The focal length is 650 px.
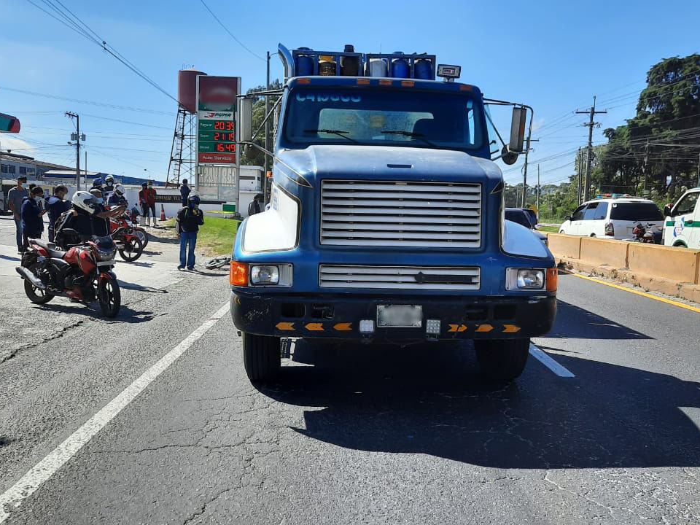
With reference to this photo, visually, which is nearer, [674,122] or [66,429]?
[66,429]

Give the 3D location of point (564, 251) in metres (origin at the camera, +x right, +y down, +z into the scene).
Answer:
(6.49, -0.32, 19.51)

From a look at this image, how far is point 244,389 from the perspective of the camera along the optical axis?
17.9ft

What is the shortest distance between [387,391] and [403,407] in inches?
16.9

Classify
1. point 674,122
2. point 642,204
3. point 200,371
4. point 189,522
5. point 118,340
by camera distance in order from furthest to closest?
point 674,122 > point 642,204 > point 118,340 > point 200,371 > point 189,522

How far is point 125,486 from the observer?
3.55m

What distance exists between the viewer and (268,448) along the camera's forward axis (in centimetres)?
414

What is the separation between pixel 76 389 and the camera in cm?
552

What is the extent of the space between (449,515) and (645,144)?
6491 centimetres

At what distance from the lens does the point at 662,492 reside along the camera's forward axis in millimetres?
3462

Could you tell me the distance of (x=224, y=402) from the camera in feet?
16.7

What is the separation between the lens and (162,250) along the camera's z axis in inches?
799

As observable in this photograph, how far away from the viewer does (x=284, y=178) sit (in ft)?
17.1

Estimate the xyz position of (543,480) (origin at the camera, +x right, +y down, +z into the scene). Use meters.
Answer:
(1.09, 1.23, 3.63)

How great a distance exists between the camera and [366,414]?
4.83 metres

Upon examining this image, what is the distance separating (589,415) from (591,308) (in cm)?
615

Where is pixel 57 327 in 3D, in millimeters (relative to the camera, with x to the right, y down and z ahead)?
(-3699, 827, 8359)

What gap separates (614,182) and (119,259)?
5924 centimetres

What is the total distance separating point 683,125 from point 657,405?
61237 millimetres

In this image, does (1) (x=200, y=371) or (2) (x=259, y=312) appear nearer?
(2) (x=259, y=312)

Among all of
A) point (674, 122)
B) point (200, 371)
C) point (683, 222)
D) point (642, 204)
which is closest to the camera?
point (200, 371)

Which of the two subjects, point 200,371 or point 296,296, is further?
point 200,371

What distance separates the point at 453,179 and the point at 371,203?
24.8 inches
